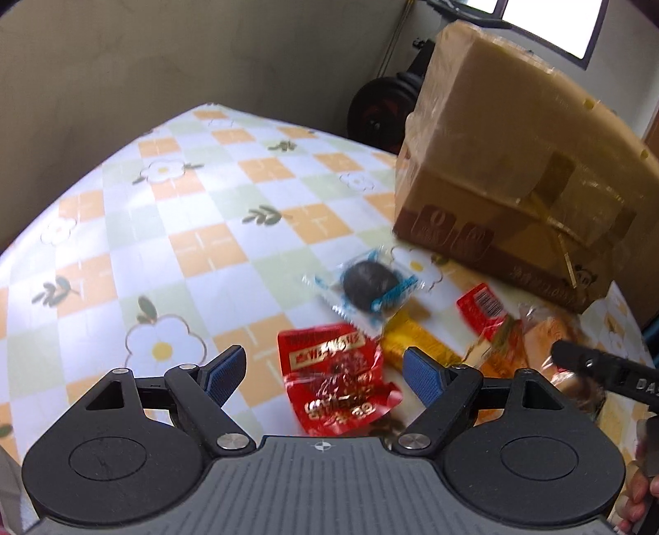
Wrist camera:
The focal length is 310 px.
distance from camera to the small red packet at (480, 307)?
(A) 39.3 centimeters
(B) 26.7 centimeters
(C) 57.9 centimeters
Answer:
B
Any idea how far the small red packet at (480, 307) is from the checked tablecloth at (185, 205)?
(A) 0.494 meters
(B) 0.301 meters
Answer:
B
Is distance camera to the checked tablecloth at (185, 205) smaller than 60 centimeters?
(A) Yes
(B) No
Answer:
A
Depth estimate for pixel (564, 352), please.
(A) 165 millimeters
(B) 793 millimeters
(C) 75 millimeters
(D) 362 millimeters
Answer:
A
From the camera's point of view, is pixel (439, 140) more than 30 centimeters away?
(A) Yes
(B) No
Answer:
B
